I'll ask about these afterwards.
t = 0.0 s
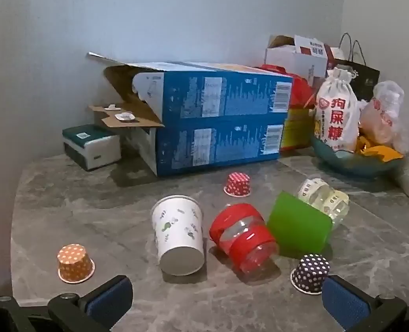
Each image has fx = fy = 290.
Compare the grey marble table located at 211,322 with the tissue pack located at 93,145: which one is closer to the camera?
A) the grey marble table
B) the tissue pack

A) the grey marble table

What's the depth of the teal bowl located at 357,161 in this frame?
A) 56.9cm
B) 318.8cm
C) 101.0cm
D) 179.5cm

A) 56.9cm

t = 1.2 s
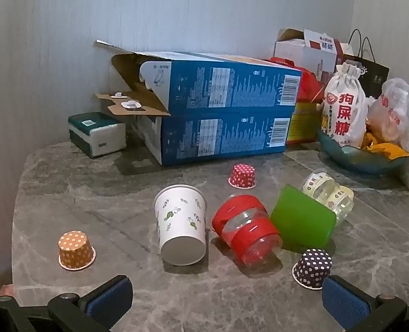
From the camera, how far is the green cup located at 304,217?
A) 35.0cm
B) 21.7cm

A) 35.0cm

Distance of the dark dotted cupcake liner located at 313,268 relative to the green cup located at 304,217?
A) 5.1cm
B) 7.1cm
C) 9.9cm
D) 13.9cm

B) 7.1cm

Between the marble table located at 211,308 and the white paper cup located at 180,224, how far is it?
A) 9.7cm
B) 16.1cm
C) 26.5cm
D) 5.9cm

A) 9.7cm

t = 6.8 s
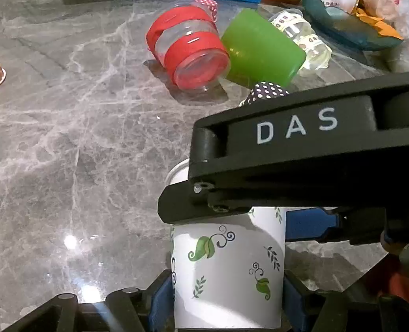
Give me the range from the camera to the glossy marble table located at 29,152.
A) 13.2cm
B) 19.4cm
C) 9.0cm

B) 19.4cm

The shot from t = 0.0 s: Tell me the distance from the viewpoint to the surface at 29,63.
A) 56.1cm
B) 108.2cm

A) 56.1cm

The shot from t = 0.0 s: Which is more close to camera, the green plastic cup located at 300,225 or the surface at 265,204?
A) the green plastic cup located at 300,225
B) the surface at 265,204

A) the green plastic cup located at 300,225

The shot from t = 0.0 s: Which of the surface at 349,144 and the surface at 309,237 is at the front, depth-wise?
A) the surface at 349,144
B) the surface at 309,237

B) the surface at 309,237

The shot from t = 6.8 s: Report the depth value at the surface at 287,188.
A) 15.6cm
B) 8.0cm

B) 8.0cm

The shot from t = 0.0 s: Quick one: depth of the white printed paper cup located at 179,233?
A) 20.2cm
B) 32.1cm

B) 32.1cm

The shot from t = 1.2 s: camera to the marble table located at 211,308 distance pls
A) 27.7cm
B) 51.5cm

A) 27.7cm

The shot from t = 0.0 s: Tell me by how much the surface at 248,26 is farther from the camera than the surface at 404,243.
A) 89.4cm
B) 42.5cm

B) 42.5cm

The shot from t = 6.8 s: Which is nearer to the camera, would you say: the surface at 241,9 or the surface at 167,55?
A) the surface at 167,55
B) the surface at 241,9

A) the surface at 167,55

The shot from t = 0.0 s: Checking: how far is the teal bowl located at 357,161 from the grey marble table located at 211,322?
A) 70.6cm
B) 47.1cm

B) 47.1cm

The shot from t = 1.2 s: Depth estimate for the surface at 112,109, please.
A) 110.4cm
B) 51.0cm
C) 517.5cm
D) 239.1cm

B) 51.0cm

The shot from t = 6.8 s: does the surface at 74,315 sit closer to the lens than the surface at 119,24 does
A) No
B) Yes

B) Yes

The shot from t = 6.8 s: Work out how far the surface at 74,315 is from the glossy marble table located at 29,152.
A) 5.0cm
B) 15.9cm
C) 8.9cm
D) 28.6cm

B) 15.9cm

